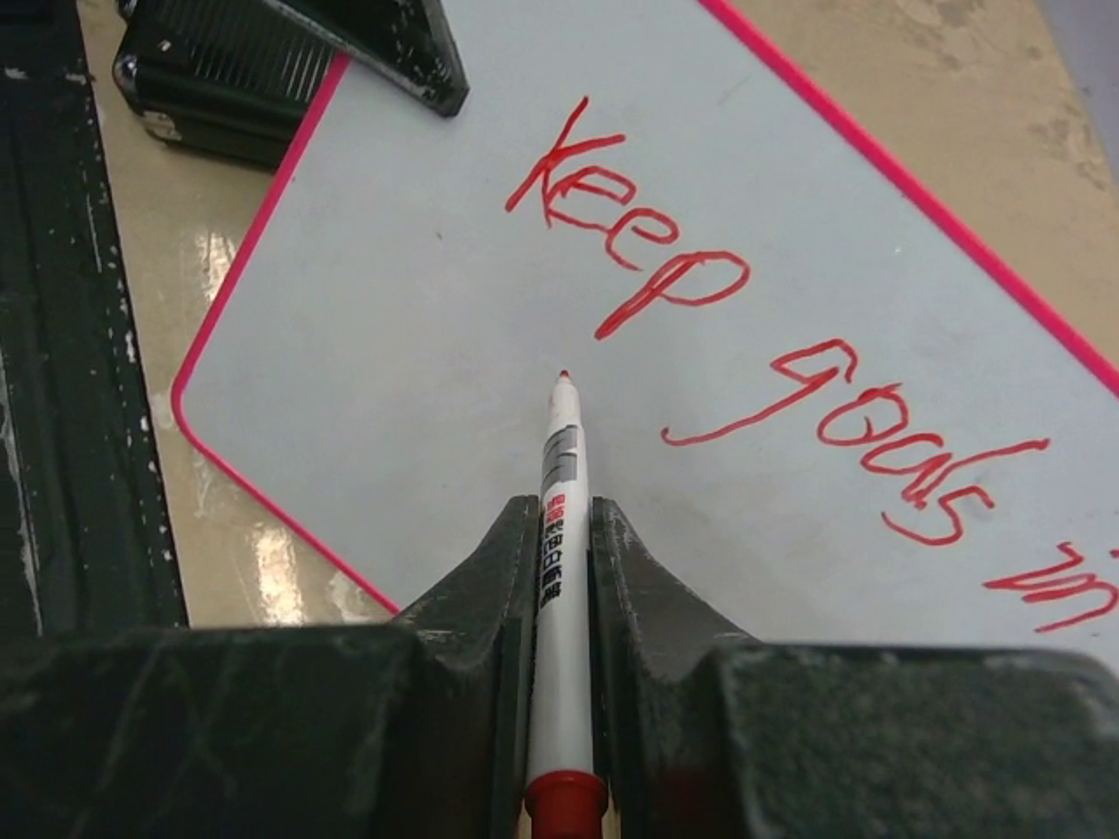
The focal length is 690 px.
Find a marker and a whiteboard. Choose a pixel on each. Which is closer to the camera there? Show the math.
Marker: pixel (565, 799), depth ≈ 8.1 cm
Whiteboard: pixel (406, 305), depth ≈ 28.4 cm
Compare the depths: 8.1 < 28.4
Closer: marker
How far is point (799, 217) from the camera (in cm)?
23.2
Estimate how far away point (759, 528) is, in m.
0.276
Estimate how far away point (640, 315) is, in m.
0.260
